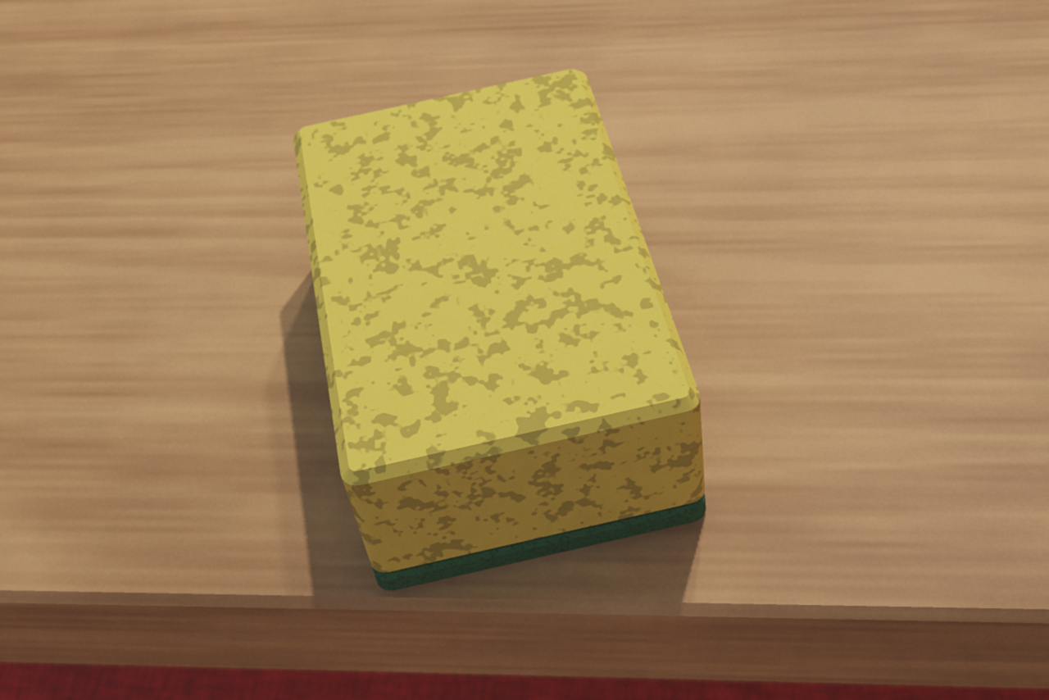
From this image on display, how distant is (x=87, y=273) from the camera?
0.412 m

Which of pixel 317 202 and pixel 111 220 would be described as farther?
pixel 111 220

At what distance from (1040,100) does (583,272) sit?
6.06 inches

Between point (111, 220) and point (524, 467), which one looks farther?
point (111, 220)

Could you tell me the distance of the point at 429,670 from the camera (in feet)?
1.155

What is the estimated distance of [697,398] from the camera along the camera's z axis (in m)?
0.310

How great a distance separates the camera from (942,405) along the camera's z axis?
1.150 ft

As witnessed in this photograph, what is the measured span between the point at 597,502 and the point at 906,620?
2.63 inches

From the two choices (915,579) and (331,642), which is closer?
(915,579)

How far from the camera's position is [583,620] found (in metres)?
0.330

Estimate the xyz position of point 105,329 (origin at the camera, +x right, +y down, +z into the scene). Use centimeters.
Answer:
(-10.6, -0.5, 39.7)

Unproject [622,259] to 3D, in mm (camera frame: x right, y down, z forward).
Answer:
(21, -19, 336)

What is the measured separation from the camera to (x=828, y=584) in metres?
0.324

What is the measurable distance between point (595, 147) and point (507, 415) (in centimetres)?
8.0

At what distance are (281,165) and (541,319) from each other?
133 mm

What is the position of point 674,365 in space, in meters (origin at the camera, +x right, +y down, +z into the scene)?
(0.030, 0.003, 0.314)

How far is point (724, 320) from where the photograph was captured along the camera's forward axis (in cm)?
37.5

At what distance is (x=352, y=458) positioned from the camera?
30.8 centimetres

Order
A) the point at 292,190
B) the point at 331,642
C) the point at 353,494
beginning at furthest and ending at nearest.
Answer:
the point at 292,190 > the point at 331,642 > the point at 353,494

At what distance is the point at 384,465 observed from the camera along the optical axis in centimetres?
30.6

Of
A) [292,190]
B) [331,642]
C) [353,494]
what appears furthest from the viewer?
[292,190]

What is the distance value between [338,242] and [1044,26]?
212 mm

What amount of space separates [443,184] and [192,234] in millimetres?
91
